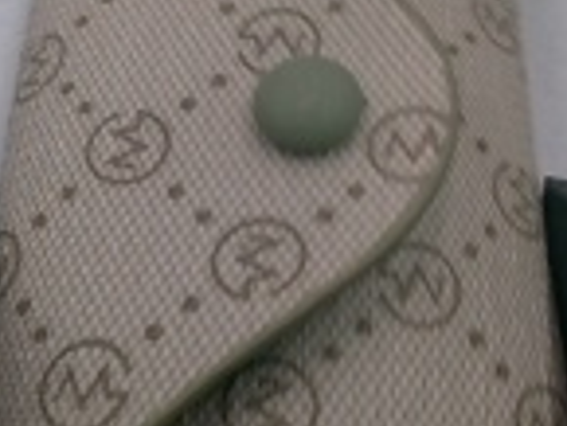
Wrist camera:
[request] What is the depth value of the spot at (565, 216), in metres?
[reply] approximately 0.087 m
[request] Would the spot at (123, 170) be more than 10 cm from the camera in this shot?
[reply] no
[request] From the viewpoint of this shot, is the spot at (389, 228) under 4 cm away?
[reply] no
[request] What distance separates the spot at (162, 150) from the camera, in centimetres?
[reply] approximately 8.3 cm
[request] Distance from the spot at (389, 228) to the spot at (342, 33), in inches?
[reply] approximately 0.9 in
